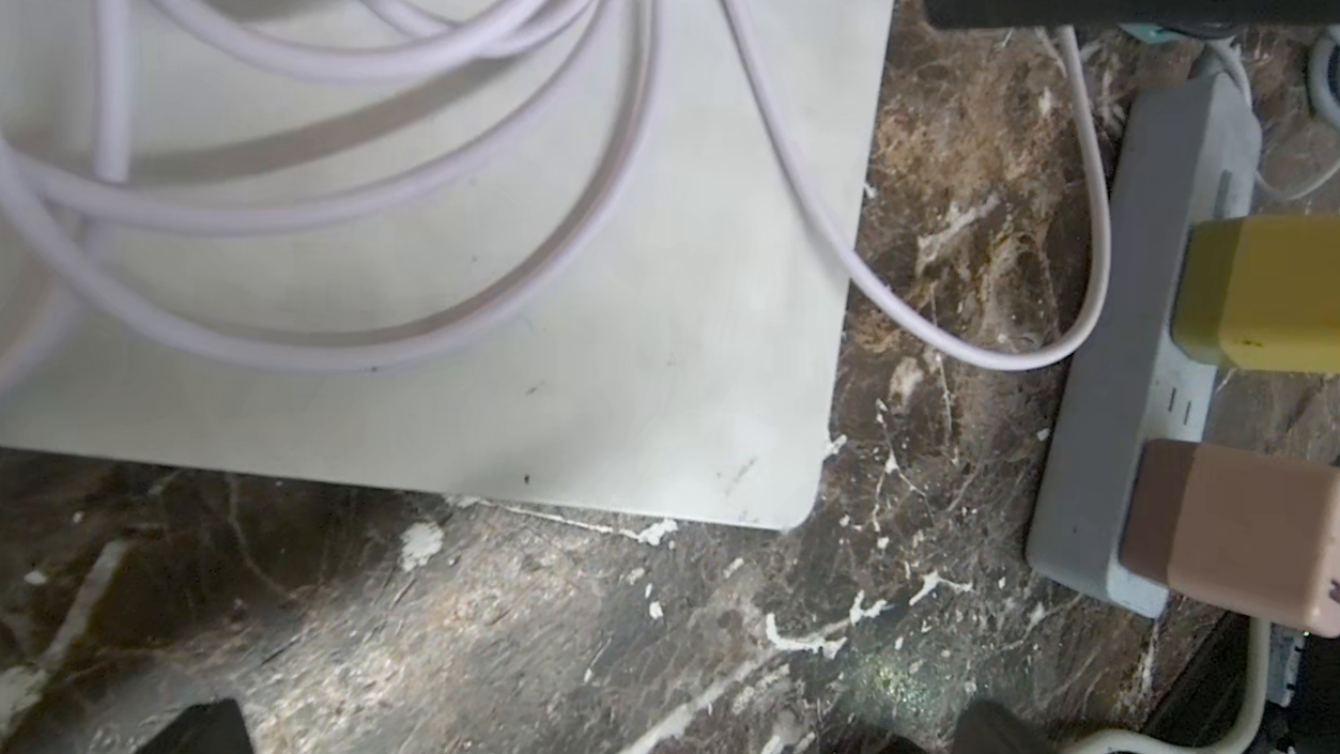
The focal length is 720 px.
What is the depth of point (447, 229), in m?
0.125
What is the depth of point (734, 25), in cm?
15.4
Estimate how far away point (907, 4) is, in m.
0.203
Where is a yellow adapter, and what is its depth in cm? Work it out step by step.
Location: (1289, 289)
Opposite edges: (1288, 216), (1288, 371)
Size in pixels = 371 - 216 = 155 px
Physical size ~ 4.3 cm
Depth = focal length * physical size / size in pixels = 720 * 4.3 / 155 = 20.0 cm
